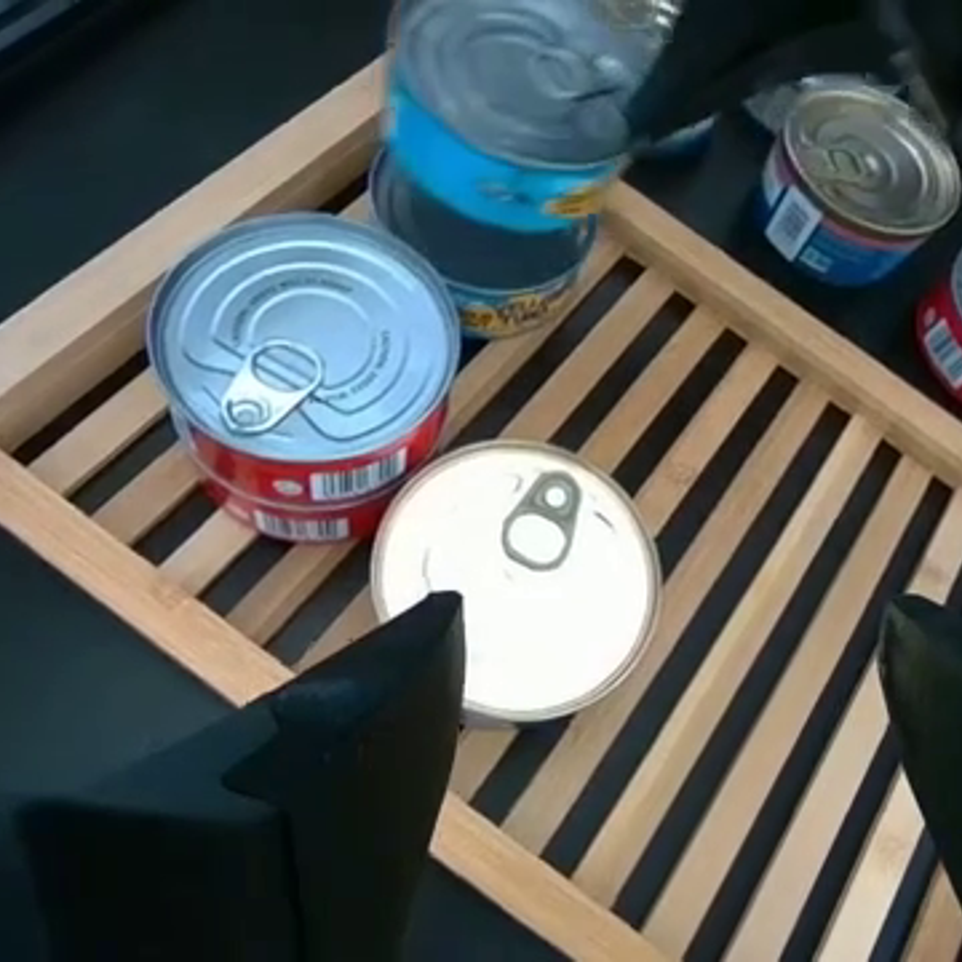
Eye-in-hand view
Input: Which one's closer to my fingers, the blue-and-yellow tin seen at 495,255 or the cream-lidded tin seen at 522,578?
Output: cream-lidded tin
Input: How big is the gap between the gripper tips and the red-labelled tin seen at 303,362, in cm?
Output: 17.6
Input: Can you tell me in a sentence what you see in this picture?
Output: Several round tins with red and blue labels and one with a pale lid sit on and around a slatted wooden tray on a dark surface, with dark gripper fingers in view.
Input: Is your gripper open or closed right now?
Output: Your gripper is open, with its two fingers spread wide apart.
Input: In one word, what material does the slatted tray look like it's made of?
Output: Wood
